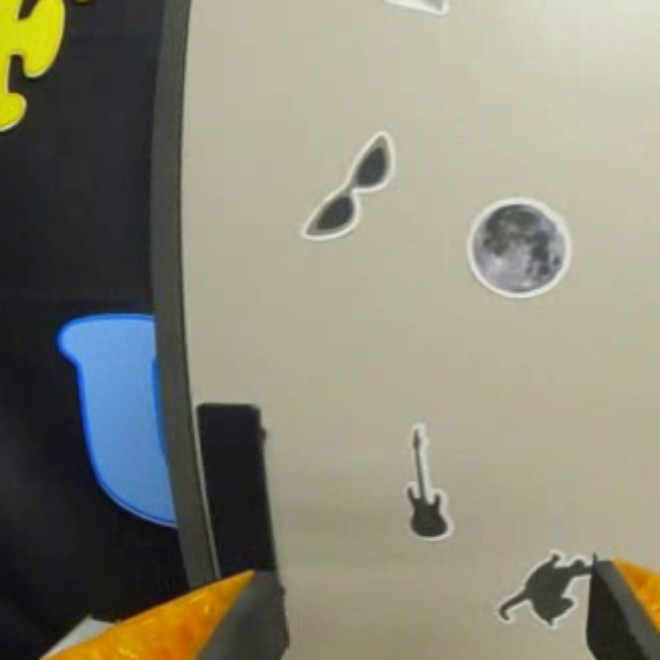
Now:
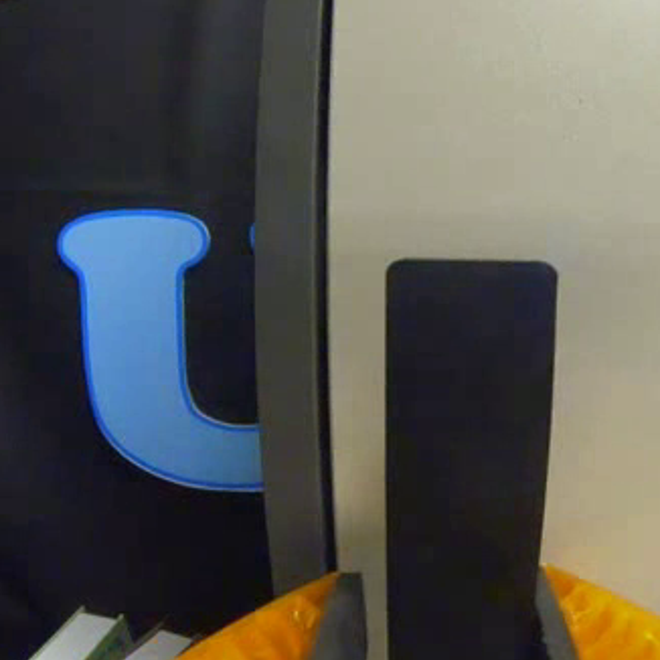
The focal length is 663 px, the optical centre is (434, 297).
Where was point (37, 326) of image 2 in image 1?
[47, 407]
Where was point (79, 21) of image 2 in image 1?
[58, 155]
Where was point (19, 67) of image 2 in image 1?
[15, 195]
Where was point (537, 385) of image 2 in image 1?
[260, 456]
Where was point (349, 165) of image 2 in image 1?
[195, 352]
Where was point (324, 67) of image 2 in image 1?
[181, 301]
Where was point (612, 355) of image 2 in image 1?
[319, 440]
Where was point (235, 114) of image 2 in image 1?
hidden
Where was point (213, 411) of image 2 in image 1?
hidden
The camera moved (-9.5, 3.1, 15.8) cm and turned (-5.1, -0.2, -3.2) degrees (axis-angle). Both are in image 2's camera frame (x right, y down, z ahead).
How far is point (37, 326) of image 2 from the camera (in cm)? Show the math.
Same point in image 1: (47, 407)
Lens distortion: too large to triangulate
Depth ≈ 58.6 cm
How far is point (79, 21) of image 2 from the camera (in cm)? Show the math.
Same point in image 1: (58, 155)
Lens distortion: too large to triangulate
Depth ≈ 57.1 cm
